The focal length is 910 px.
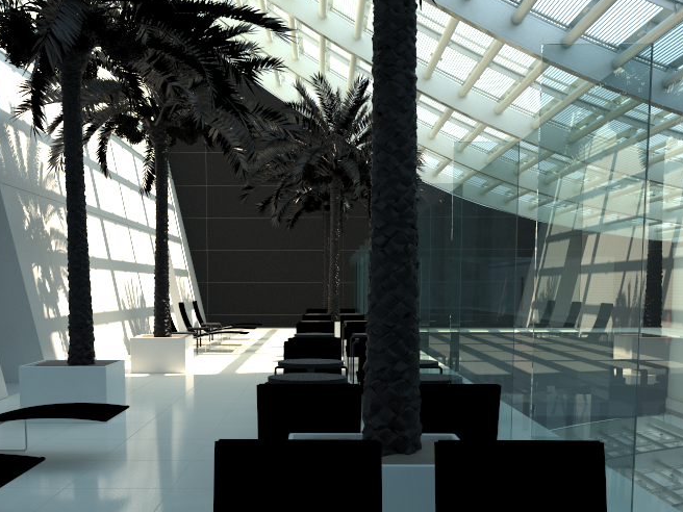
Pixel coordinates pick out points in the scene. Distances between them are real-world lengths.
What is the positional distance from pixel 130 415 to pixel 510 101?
1354 centimetres

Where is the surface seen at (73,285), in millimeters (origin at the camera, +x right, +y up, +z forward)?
(-3152, -342, 10591)

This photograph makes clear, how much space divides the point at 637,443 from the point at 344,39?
63.9 ft

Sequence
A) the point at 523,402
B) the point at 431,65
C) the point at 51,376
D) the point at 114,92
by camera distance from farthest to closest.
the point at 431,65
the point at 114,92
the point at 51,376
the point at 523,402

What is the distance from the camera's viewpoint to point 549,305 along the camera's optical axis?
14.6 ft

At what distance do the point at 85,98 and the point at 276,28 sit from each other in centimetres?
543

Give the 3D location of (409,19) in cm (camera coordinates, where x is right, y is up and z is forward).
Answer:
(35, 122, 503)

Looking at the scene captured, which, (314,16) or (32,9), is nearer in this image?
(32,9)

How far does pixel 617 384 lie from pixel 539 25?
43.8 feet

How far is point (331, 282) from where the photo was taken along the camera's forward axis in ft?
78.4

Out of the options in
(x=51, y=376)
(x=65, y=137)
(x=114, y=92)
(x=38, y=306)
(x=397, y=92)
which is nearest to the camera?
(x=397, y=92)

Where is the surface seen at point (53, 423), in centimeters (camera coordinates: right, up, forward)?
(-327, -188, 1000)

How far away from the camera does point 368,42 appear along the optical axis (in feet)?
75.1

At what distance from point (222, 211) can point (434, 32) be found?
1694cm

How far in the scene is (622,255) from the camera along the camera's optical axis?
447 cm

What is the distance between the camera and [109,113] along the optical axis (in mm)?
14915

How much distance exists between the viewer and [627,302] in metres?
4.46

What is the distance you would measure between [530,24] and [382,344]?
515 inches

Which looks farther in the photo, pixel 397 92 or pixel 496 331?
pixel 496 331

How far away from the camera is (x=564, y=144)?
4.48 meters

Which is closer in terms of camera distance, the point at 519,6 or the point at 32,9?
the point at 32,9

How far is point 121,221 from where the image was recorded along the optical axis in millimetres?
23481

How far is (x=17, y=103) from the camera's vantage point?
1670 cm
